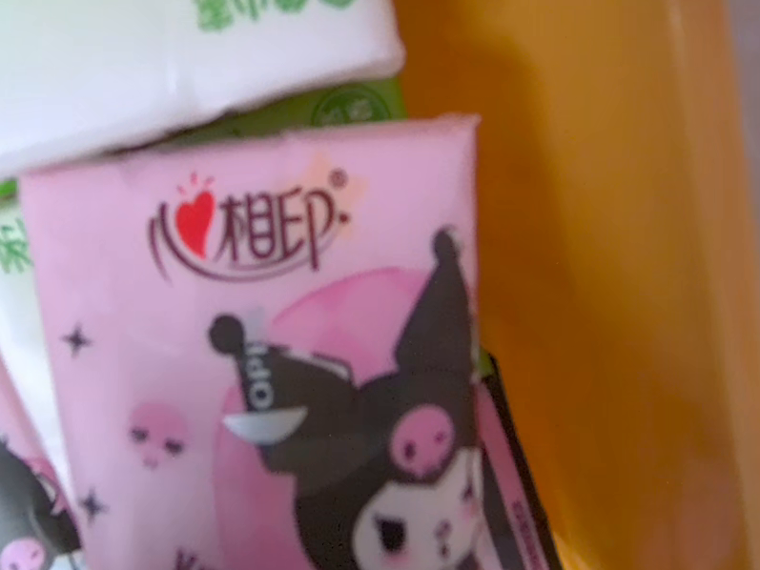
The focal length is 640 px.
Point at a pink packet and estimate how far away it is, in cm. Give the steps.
Pixel: (257, 278)
Opposite edges: (76, 487), (482, 450)
Size in pixels = √((482 − 76)² + (487 − 450)²) = 408 px
Physical size ≈ 4.6 cm
Depth = focal length × physical size ÷ size in pixels = 640 × 4.6 ÷ 408 = 7.2 cm
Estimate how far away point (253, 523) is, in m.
0.071
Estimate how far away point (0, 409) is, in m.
0.104
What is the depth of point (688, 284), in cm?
7.3
